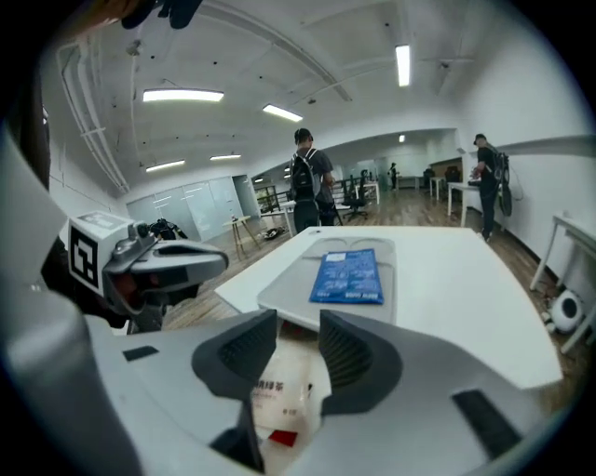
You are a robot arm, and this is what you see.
**How far is point (336, 130) from where the picture was taken?**
Around 136.0 inches.

**Which sits in front relative to the camera, point (391, 189) or point (370, 229)?**
Point (370, 229).

**Which is further off, point (235, 152) or point (348, 275)?**
Point (235, 152).

**If I'm looking through this camera, how far away is point (403, 291)?**
Around 9.6 inches.

